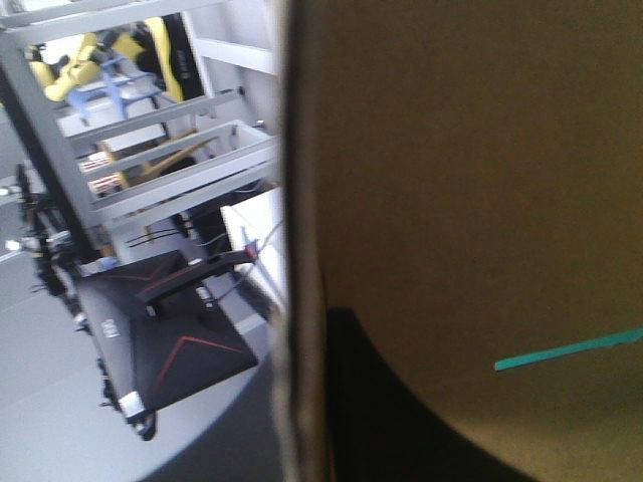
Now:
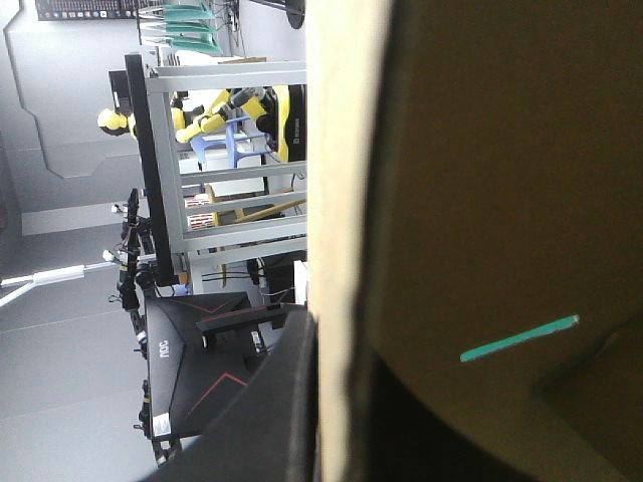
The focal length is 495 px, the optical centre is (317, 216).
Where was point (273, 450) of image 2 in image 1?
on the gripper
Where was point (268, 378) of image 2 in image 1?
on the gripper
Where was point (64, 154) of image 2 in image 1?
out of view
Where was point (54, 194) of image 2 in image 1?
out of view
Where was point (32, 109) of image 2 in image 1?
out of view
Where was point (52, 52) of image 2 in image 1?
out of view
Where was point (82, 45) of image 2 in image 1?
out of view
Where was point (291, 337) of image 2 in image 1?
on the gripper
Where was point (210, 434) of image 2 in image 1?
on the gripper
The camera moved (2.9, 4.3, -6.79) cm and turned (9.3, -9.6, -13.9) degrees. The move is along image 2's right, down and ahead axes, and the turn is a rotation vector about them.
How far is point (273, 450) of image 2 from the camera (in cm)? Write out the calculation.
Same point in image 1: it moves with the camera, so can't triangulate
Estimated depth ≈ 6.5 cm
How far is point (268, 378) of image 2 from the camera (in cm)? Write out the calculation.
Same point in image 1: it moves with the camera, so can't triangulate
Estimated depth ≈ 8.6 cm
